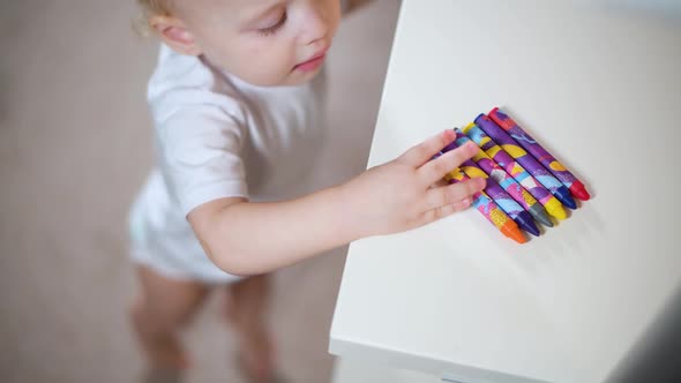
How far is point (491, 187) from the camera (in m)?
0.440
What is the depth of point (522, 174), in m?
0.447
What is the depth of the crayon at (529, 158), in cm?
45.3
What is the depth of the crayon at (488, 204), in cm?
43.2
